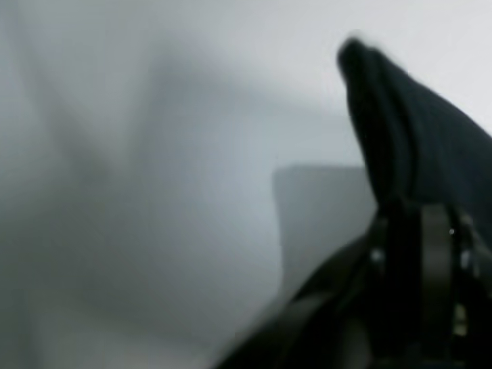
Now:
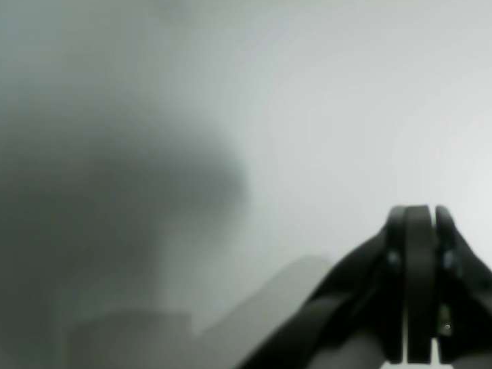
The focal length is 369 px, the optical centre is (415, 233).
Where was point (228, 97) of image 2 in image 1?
[146, 236]
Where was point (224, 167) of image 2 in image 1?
[147, 303]
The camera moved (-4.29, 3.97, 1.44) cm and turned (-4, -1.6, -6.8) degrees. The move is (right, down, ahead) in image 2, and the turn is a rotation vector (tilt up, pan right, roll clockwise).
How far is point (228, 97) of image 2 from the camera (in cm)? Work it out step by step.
In image 1: (146, 236)
Lens distortion: small
Without the rotation = (146, 236) rotated by (4, 1.6, 6.8) degrees = (163, 180)
Parallax in y = 180 − 97 = 83 px
Pixels from centre = 180 − 233 = -53 px
Depth = (focal length × move down − pixels from centre × move ahead) ÷ parallax = (369 × 3.97 − (-53) × 1.44) ÷ 83 = (1464.93 − (-76.32)) ÷ 83 = 1541.25 ÷ 83 = 18.6 cm
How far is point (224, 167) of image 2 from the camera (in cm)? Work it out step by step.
In image 1: (147, 303)
Lens distortion: small
Without the rotation = (147, 303) rotated by (4, 1.6, 6.8) degrees = (160, 245)
Parallax in y = 245 − 167 = 78 px
Pixels from centre = 245 − 233 = 12 px
Depth = (focal length × move down − pixels from centre × move ahead) ÷ parallax = (369 × 3.97 − 12 × 1.44) ÷ 78 = (1464.93 − 17.28) ÷ 78 = 1447.65 ÷ 78 = 18.6 cm
